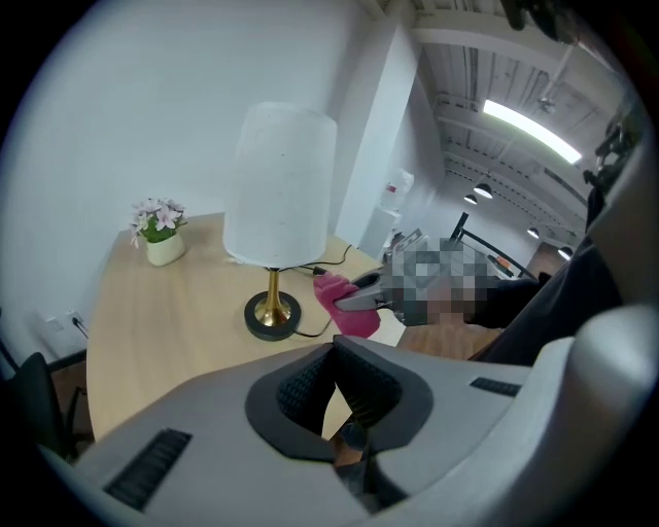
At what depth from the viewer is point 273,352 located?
0.281 m

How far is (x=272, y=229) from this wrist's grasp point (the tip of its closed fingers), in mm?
122

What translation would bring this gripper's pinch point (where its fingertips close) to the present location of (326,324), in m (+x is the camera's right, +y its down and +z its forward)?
(-0.016, 0.110, 0.265)

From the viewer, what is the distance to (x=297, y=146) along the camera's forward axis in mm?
126

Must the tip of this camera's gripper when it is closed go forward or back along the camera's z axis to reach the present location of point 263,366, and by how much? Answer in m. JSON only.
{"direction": "back", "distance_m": 0.042}

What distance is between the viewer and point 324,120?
0.125 metres

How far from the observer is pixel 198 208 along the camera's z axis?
65.6 cm

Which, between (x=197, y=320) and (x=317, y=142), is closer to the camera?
(x=317, y=142)

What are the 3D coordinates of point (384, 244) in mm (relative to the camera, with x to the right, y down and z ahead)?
(660, -193, 1812)

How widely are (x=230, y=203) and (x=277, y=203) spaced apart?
0.060 m

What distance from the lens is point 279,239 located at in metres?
0.165

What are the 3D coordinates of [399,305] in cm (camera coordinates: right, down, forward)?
(10.8, 7.1, 22.7)

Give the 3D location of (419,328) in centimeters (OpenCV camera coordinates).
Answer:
(99.4, 76.3, 150.3)

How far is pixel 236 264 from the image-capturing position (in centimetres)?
46.7

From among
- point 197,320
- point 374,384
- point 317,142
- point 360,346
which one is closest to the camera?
point 374,384

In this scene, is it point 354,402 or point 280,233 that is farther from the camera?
point 280,233

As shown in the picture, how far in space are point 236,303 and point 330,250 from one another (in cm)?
45.2

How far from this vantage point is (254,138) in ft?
0.384

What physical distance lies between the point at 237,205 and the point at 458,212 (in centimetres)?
530.2

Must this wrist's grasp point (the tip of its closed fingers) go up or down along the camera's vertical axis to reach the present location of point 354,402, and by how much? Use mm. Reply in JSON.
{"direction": "down", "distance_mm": 42}

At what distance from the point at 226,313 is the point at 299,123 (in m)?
0.392

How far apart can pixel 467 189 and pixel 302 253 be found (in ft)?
18.760

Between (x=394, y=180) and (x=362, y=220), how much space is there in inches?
23.10

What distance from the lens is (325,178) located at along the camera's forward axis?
166 millimetres

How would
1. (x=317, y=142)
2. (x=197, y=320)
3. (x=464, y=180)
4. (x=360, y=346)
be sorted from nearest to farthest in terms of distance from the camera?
(x=360, y=346) → (x=317, y=142) → (x=197, y=320) → (x=464, y=180)

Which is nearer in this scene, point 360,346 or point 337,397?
point 360,346

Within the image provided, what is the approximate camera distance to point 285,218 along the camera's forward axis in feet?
0.518
